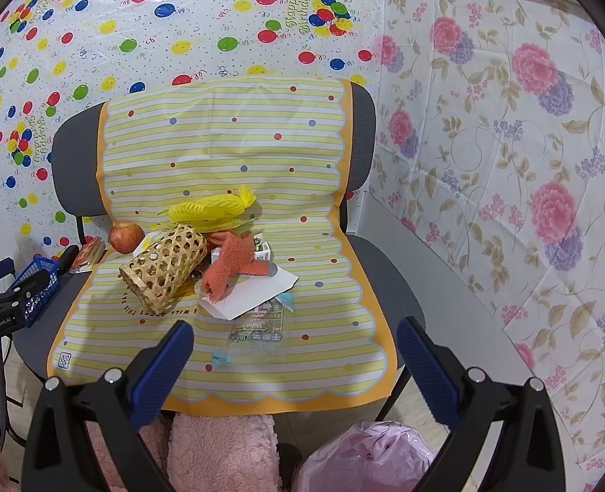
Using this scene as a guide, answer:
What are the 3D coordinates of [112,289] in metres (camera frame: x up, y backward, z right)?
(-0.080, -0.377, -0.363)

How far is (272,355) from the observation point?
12.21 inches

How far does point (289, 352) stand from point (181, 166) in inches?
16.15

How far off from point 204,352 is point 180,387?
6.2 cm

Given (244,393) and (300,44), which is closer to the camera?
(244,393)

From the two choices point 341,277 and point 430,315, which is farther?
point 430,315

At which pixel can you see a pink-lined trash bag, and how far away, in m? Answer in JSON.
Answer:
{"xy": [364, 464], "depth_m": 0.354}

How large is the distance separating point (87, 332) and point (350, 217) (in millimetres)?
884

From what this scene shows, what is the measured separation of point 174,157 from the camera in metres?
0.447

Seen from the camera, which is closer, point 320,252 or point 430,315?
point 320,252

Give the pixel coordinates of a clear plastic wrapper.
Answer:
(260, 328)

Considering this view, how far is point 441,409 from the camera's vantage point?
0.062 metres

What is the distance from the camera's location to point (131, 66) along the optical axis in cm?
40.6

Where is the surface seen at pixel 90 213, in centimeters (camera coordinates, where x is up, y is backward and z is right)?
(8.7, -46.6, -53.2)

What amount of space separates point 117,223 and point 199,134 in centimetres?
31.1

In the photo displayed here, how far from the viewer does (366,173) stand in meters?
0.540

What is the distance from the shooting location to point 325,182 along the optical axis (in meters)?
0.537

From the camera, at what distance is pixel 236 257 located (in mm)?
387

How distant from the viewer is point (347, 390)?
293 millimetres
